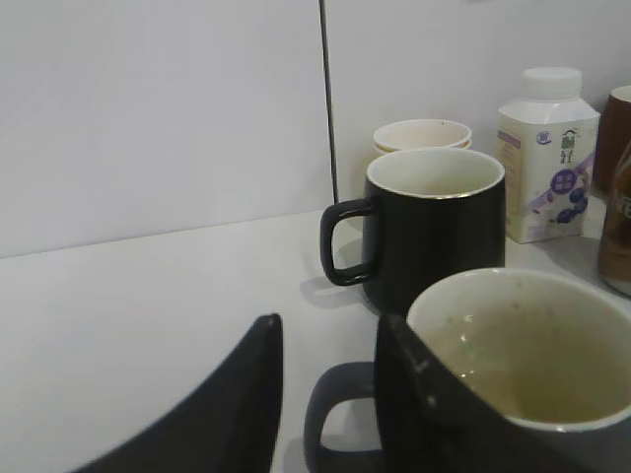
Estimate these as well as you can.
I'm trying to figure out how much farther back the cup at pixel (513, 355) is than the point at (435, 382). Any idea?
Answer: Around 5 inches.
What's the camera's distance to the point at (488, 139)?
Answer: Around 18 inches.
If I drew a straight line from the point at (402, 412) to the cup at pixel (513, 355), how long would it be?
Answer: Around 5 inches.
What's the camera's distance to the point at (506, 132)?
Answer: Around 14 inches.
